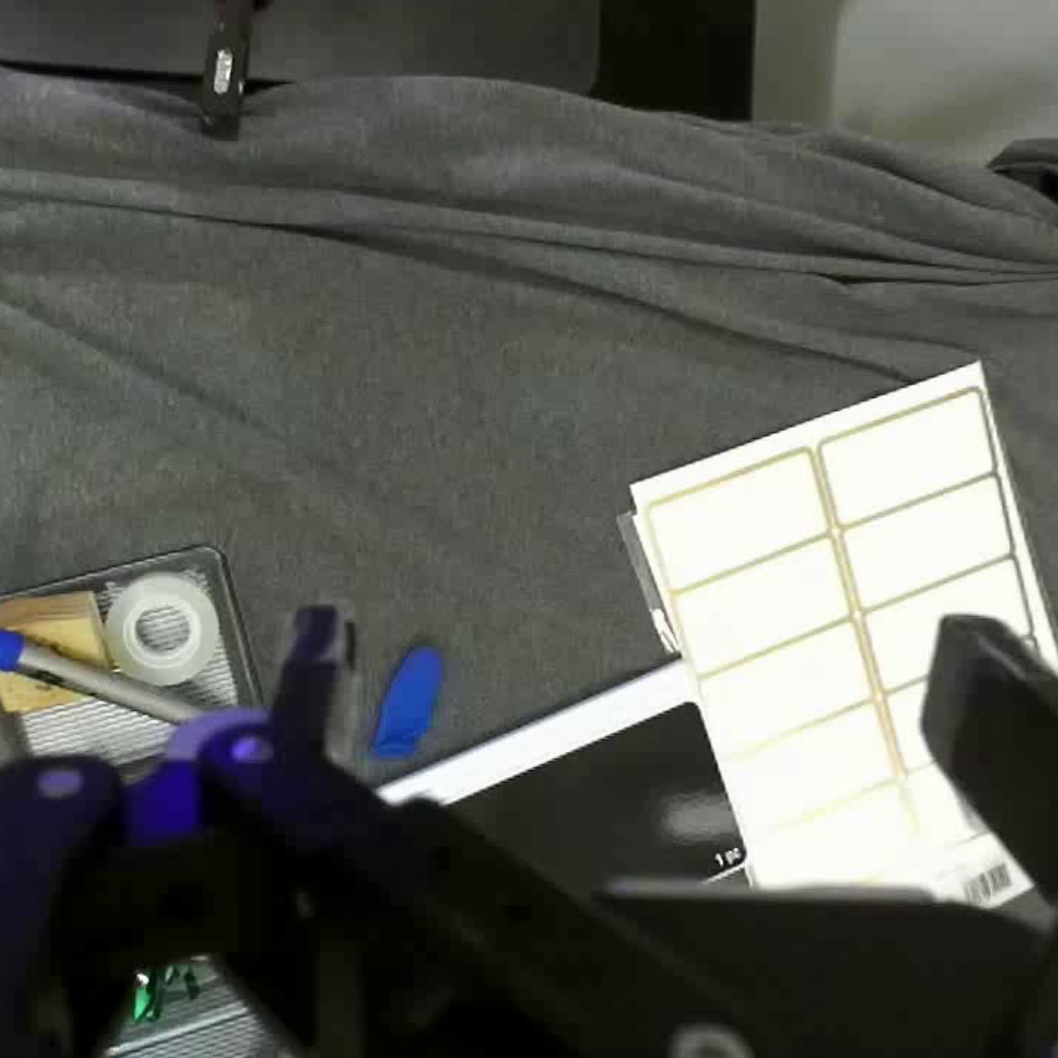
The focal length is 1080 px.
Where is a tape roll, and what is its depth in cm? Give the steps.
Pixel: (165, 626)
Edge pixels: (106, 629), (219, 629)
Span in pixels = 219 − 106 = 113 px
Physical span ≈ 5.2 cm
Distance from the camera = focal length × physical span ÷ span in pixels = 1080 × 5.2 ÷ 113 = 49.7 cm
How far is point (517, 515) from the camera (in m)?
0.568
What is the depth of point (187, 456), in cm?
52.9
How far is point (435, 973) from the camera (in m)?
0.083
